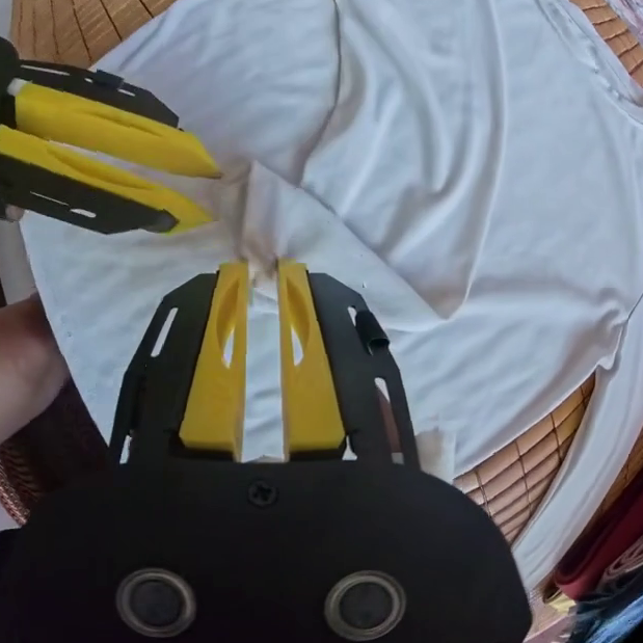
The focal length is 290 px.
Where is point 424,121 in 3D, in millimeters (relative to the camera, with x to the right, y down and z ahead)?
(89, -151, 190)

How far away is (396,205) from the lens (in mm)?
201

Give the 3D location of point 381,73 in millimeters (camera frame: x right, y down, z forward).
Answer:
(60, -195, 180)

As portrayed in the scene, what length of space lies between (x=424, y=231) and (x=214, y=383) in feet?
0.622

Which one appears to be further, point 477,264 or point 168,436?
point 477,264

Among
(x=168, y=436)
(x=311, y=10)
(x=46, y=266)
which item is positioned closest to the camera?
(x=168, y=436)

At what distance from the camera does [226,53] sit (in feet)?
0.573

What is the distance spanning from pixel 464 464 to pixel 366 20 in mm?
406

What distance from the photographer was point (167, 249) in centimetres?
20.8

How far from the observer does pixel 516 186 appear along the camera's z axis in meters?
0.203

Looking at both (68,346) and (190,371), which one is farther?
(68,346)

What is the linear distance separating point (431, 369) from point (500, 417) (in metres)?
0.089

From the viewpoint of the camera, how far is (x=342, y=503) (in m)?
0.051

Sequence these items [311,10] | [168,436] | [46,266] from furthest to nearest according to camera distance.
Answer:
[46,266] > [311,10] > [168,436]

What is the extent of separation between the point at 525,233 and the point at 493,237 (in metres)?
0.033

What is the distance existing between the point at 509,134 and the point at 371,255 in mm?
173

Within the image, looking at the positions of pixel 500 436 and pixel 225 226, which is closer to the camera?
pixel 225 226

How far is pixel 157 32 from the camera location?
6.47 inches

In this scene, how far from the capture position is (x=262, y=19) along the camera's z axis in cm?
16.7

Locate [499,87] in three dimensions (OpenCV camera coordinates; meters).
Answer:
(0.178, -0.197, 0.187)

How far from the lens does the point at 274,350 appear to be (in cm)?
21.8

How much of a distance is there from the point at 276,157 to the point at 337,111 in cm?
6.0

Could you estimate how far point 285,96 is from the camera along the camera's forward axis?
18.4 cm
